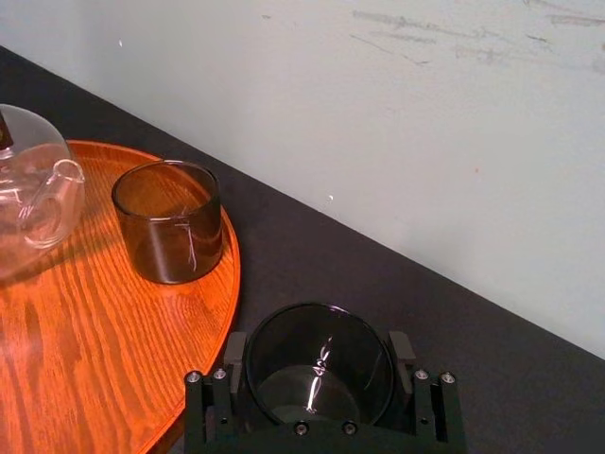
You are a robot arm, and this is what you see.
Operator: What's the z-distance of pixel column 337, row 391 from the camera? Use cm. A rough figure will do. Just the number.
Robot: 19
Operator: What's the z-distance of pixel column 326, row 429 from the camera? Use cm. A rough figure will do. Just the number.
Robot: 12
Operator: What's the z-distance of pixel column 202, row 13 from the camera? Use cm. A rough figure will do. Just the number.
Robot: 33
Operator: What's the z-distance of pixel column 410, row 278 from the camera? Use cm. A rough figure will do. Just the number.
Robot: 29
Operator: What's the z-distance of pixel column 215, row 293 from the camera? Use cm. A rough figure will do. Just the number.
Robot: 25
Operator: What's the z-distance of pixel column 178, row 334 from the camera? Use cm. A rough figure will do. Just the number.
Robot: 23
